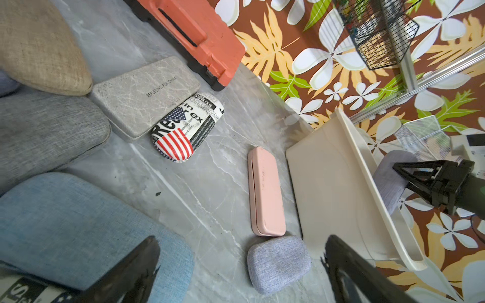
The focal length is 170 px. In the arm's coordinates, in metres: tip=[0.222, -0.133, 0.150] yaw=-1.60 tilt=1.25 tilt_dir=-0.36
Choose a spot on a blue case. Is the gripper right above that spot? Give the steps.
Blue case: pixel (79, 225)
Spot straight below the gripper: (147, 265)
Gap right in the picture ≈ -0.069 m
Gap up in the picture ≈ 0.018 m
Picture right, in the arm's axes = (cos(yaw), sin(yaw)) = (cos(-1.60), sin(-1.60)) = (-0.029, -1.000)
Picture up, in the arm's axes = (-sin(yaw), cos(yaw)) = (1.000, -0.029)
Move = gap right × picture right + gap up × picture up = -0.069 × (-0.029, -1.000) + 0.018 × (1.000, -0.029) = (0.020, 0.068) m
Goal = tip + move = (0.222, -0.133) + (0.020, 0.068) = (0.242, -0.065) m
Length of the move = √(0.020² + 0.068²) = 0.071 m
Lined up (within 0.02 m)? 0.071 ≥ 0.02, so no
